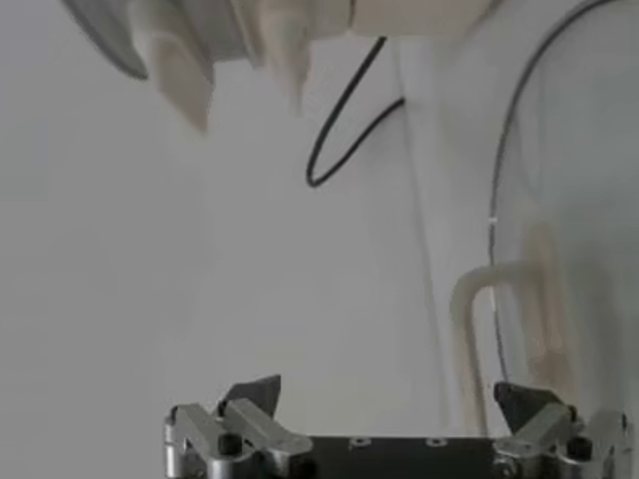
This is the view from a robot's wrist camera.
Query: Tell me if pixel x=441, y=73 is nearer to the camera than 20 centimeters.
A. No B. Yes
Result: A.
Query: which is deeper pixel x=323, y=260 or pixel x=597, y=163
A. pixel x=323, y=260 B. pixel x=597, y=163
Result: A.
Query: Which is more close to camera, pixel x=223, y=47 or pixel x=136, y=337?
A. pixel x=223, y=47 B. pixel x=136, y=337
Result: A.
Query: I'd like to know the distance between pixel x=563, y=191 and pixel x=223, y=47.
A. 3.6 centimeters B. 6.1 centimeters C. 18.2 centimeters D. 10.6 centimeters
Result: C.
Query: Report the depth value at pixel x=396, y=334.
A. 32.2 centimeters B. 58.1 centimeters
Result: B.
